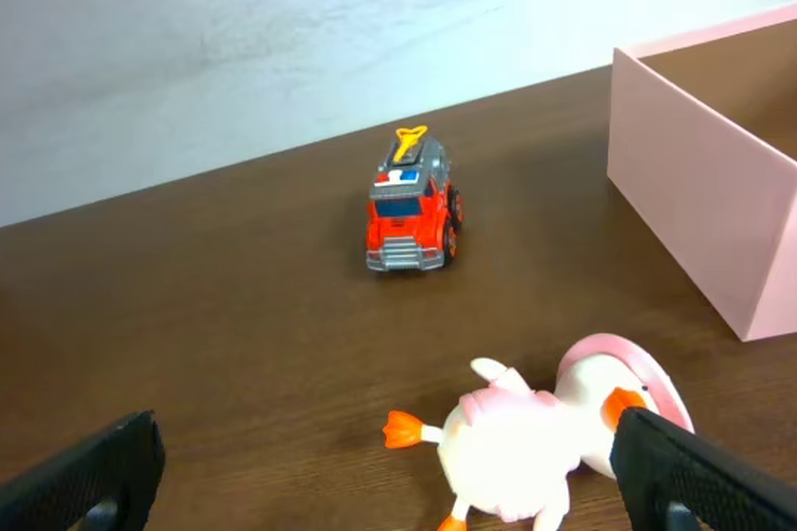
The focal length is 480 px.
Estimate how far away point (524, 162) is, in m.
0.438
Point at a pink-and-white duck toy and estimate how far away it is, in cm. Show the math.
Position in the image: (518, 434)
Opposite edges: (450, 485), (652, 358)
Size in the image = √((652 − 450)² + (485 − 358)²) = 239 px
Physical size ≈ 10.2 cm
Depth = focal length × physical size ÷ size in the image = 480 × 10.2 ÷ 239 = 20.5 cm
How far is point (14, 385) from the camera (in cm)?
36.8
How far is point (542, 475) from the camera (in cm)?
18.8
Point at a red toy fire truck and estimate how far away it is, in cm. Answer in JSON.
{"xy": [413, 226], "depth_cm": 32.6}
